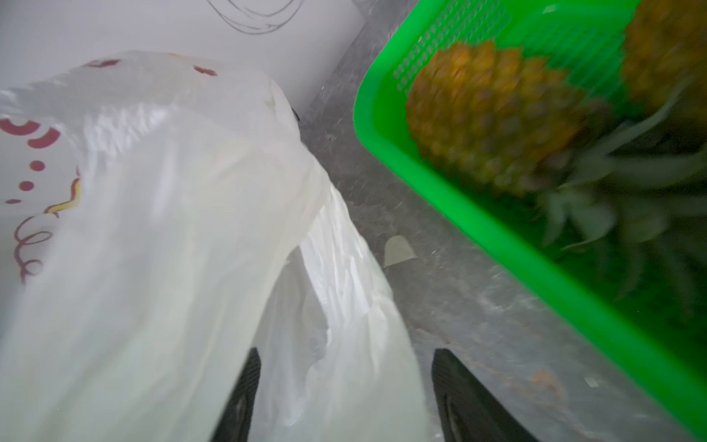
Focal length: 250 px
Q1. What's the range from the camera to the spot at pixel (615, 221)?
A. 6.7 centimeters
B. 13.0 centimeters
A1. B

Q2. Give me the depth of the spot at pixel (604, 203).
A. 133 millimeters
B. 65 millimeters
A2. A

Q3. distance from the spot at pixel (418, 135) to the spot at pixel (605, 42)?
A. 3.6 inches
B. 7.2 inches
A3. B

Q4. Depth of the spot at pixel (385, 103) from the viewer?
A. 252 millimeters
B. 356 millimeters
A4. A

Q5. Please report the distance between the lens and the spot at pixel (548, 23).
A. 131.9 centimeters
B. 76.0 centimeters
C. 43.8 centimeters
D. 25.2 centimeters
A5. D

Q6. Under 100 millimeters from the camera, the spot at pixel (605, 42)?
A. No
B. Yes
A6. A

